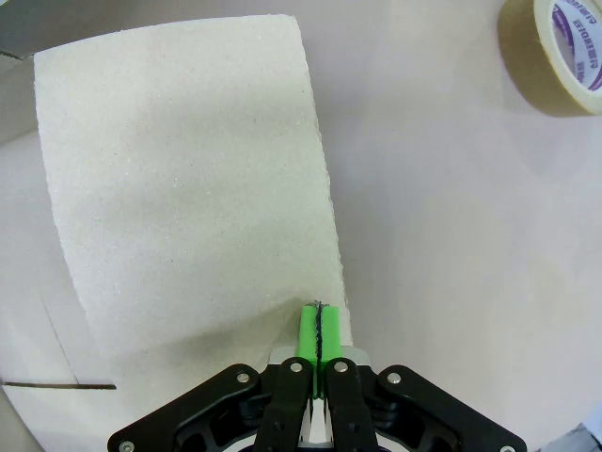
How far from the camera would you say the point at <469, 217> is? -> 230 mm
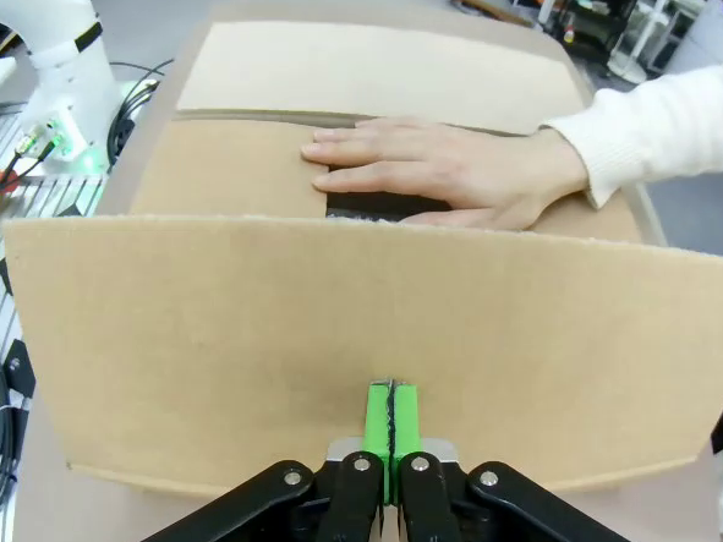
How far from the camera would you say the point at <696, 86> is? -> 258 mm
